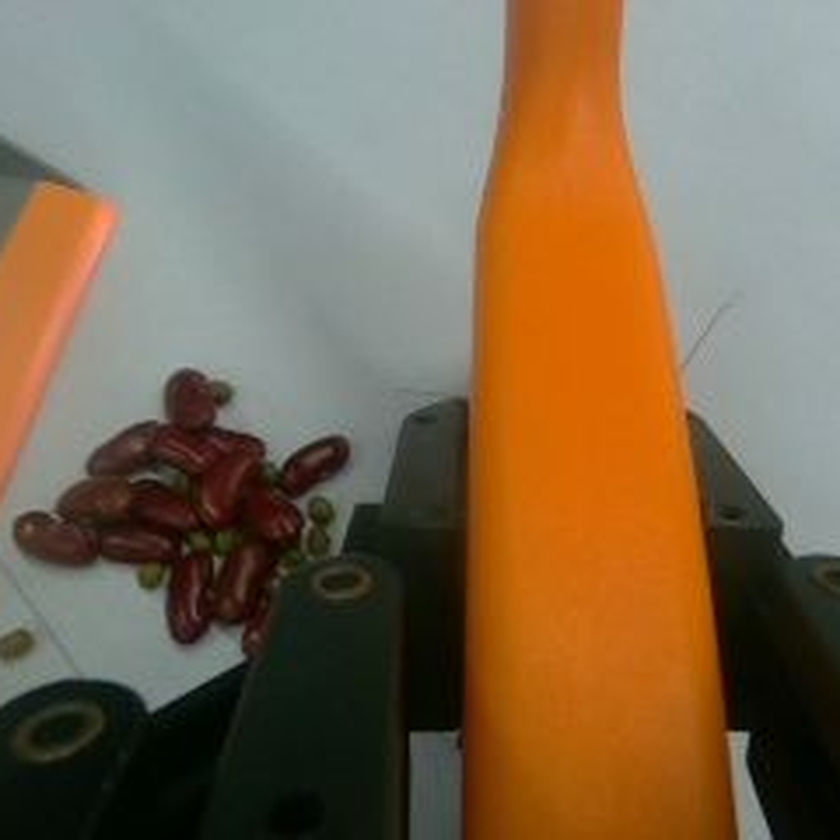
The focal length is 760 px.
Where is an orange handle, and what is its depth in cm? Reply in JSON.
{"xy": [586, 456], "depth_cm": 7.9}
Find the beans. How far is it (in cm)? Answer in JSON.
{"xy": [197, 509], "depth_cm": 13.4}
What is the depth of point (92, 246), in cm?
16.6
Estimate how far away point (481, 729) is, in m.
0.066
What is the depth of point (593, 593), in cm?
7.1
